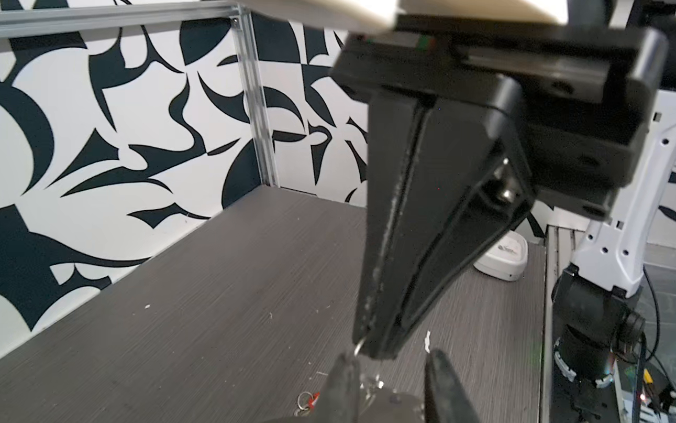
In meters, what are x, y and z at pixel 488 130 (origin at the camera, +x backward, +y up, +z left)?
(-0.086, 0.020, -0.040)

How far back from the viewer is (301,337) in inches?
21.74

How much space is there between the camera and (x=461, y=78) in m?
0.09

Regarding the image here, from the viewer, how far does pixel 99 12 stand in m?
0.60

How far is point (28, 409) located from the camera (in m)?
0.53

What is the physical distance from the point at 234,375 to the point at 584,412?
17.10 inches

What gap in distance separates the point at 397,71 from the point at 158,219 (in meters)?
0.80

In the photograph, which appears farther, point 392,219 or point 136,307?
point 136,307

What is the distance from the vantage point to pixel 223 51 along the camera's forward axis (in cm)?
83.9

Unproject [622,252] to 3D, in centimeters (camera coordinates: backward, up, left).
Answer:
(-32.6, -4.0, -29.1)

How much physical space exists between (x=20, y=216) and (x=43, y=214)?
27 millimetres

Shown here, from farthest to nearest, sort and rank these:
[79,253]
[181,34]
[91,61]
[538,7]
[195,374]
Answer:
[181,34] → [79,253] → [91,61] → [195,374] → [538,7]

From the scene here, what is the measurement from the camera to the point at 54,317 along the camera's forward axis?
681mm

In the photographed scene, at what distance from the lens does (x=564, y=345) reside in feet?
1.36

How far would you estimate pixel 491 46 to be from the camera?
0.09m

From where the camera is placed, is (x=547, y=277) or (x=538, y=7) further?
(x=547, y=277)

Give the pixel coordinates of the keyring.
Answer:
(313, 402)
